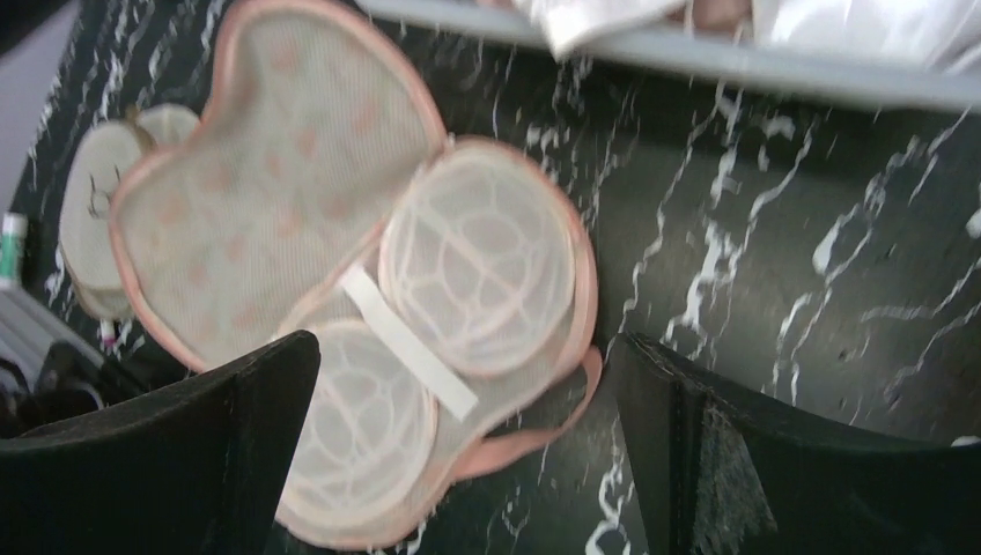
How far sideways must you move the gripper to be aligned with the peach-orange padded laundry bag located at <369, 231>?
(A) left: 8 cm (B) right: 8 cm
A
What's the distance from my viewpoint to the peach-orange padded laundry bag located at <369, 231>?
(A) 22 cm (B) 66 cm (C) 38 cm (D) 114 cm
C
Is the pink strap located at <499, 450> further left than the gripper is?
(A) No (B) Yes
A
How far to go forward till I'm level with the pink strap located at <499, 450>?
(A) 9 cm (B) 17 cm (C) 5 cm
C
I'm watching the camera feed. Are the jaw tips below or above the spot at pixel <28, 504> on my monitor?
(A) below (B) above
B
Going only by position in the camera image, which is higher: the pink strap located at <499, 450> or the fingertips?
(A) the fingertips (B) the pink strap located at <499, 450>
A
